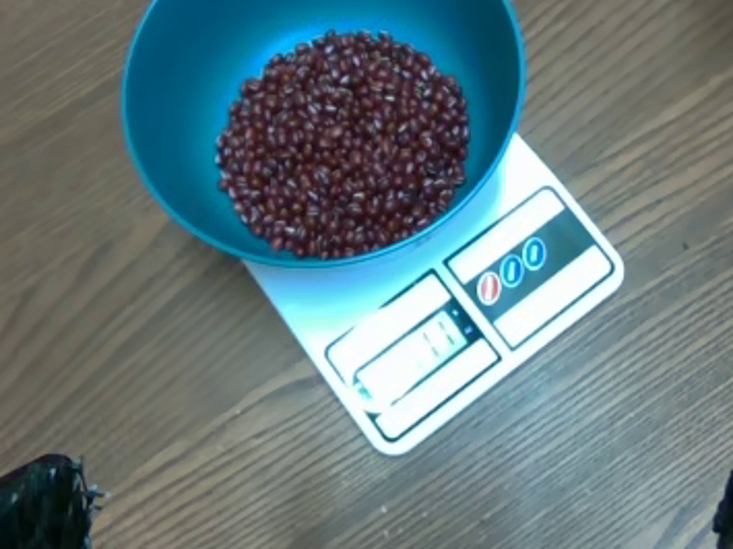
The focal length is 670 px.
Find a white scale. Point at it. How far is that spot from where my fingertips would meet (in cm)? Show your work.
Where the fingertips would meet: at (407, 495), depth: about 9.5 cm
White scale: at (418, 325), depth: about 32.9 cm
Ahead = object depth - fingertip depth = 32.9 - 9.5 = 23.4 cm
Right of the fingertips: about 0.3 cm
Down from the fingertips: about -0.1 cm
Distance = sqrt(ahead^2 + right^2 + down^2) = sqrt(23.4^2 + 0.3^2 + (-0.1)^2) = 23.4 cm
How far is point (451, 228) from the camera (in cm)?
33.9
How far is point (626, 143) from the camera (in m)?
0.370
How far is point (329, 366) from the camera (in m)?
0.326
